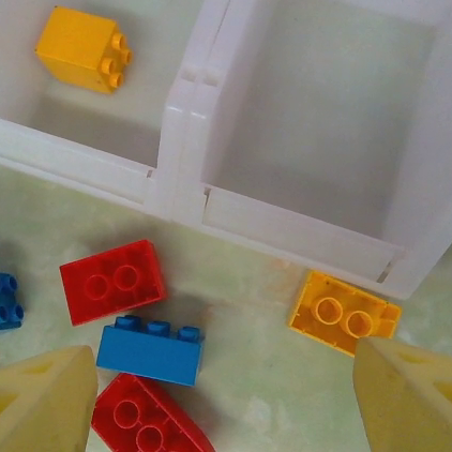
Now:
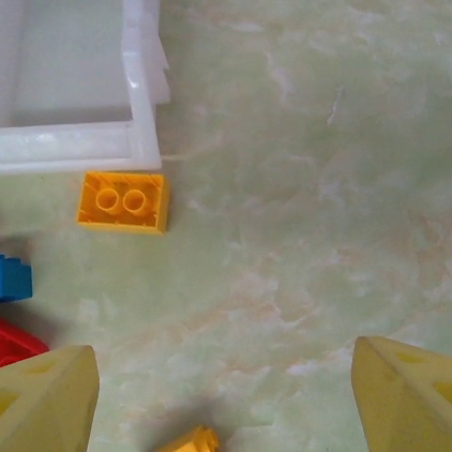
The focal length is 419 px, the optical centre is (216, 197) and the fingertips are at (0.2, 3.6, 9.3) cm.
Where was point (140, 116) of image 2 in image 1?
[426, 253]
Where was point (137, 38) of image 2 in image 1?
out of view
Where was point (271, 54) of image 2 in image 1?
out of view
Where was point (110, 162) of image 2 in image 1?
[351, 275]
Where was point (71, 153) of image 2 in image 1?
[311, 251]
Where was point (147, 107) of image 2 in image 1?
[442, 250]
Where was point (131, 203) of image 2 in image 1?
[355, 325]
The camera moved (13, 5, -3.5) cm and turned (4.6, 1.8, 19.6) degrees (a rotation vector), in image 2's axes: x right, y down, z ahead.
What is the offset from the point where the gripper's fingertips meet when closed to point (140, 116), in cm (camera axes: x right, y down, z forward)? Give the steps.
In image 1: (426, 253)
Lens distortion: small
Without the rotation = (426, 253) rotated by (-4.6, -1.8, -19.6) degrees = (424, 215)
Disparity in x = 424 - 140 = 284 px
Pixels from centre = 424 - 216 = 208 px
Depth = (focal length * move right - pixels from centre * move ahead) / disparity = (419 * 13 - 208 * (-3.5)) / 284 = (5447 - (-728)) / 284 = 6175 / 284 = 21.7 cm
Right of the camera = (x - centre x) * depth / focal length = (140 - 216) * 21.7 / 419 = -3.9 cm
Down from the camera = (y - centre y) * depth / focal length = (116 - 197) * 21.7 / 419 = -4.2 cm
Offset = (right, down, depth) - fingertips = (-3.9, -4.2, 21.7) - (0.2, 3.6, 9.3) = (-4.1, -7.8, 12.4) cm
Between the fingers? no
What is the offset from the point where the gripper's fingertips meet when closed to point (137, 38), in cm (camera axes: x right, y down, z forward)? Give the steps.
In image 1: out of view, so can't triangulate
Estimated depth: about 19.9 cm
Right of the camera = (x - centre x) * depth / focal length = (137 - 216) * 19.9 / 419 = -3.8 cm
Down from the camera = (y - centre y) * depth / focal length = (38 - 197) * 19.9 / 419 = -7.6 cm
Offset = (right, down, depth) - fingertips = (-3.8, -7.6, 19.9) - (0.2, 3.6, 9.3) = (-4.0, -11.2, 10.6) cm
Between the fingers? no
